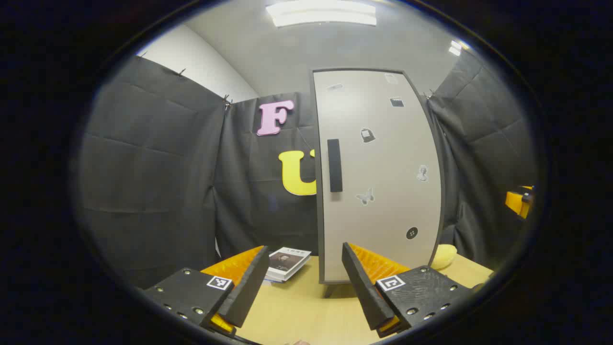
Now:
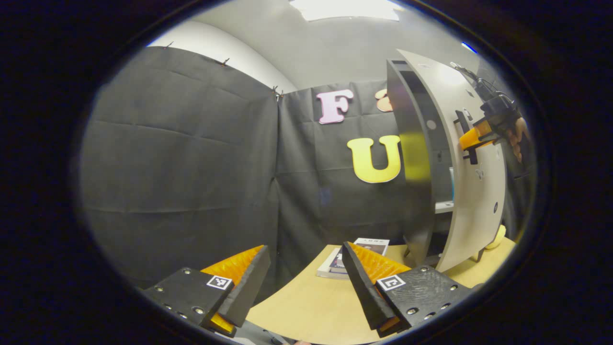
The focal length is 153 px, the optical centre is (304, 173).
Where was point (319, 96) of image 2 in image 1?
[261, 107]
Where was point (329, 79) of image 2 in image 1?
[290, 87]
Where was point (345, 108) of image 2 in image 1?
[282, 120]
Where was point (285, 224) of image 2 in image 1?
[223, 230]
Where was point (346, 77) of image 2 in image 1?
[307, 85]
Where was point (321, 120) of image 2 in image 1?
[258, 132]
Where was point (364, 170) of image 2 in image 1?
[292, 183]
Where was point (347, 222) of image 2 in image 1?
[277, 231]
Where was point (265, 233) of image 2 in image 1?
[202, 237]
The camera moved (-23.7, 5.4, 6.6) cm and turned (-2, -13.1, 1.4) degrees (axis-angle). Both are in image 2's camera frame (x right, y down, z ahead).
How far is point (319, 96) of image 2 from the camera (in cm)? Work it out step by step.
Match in image 1: (261, 107)
Lens distortion: too large to triangulate
Depth: about 115.7 cm
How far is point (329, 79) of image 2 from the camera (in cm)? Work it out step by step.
Match in image 1: (290, 87)
Lens distortion: too large to triangulate
Depth: about 253.3 cm
